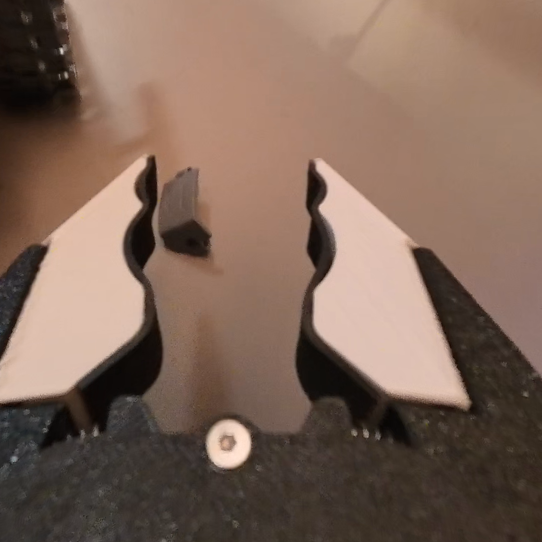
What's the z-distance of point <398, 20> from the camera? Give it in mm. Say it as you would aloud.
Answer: Two hundred seventy-six millimetres
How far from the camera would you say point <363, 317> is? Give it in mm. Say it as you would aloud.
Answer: Seventy-nine millimetres
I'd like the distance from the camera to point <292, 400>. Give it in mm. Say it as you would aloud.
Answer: Two hundred two millimetres
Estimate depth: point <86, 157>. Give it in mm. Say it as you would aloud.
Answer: One hundred ninety-eight millimetres
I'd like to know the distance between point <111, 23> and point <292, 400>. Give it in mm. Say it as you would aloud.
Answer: Two hundred forty-six millimetres
